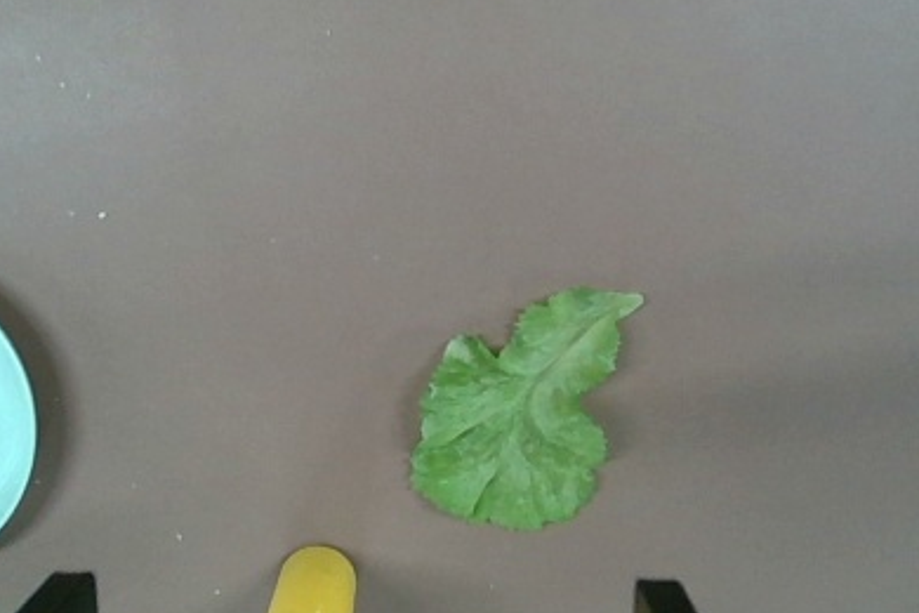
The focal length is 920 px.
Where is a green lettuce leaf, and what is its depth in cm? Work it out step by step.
Position in the image: (510, 451)
Opposite edges: (492, 521), (543, 303)
Size in the image = sqrt((543 - 492)^2 + (521 - 303)^2) = 224 px
True size: about 13.7 cm
Depth = focal length * true size / size in the image = 920 * 13.7 / 224 = 56.3 cm
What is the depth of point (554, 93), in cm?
52.1
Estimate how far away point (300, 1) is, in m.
0.51
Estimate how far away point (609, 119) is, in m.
0.52
